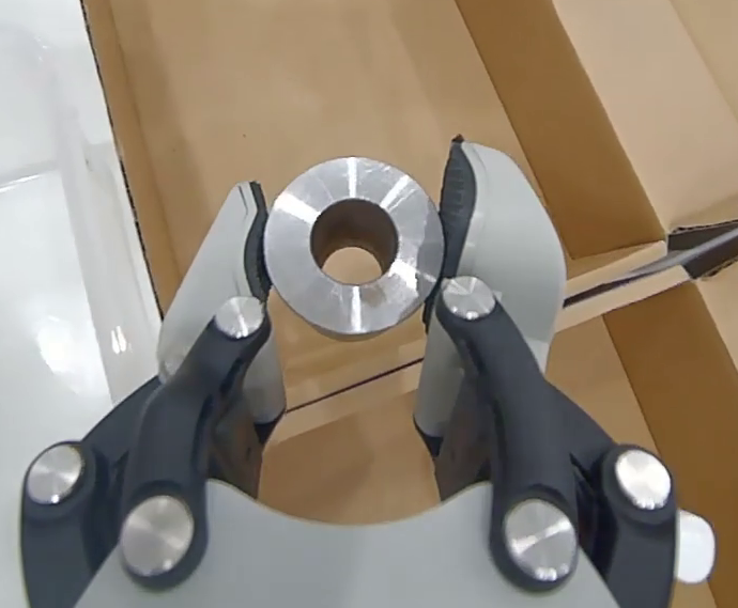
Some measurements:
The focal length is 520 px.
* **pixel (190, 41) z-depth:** 26 centimetres.
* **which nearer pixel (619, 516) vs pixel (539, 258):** Pixel (619, 516).
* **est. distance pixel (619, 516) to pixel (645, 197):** 20 centimetres.
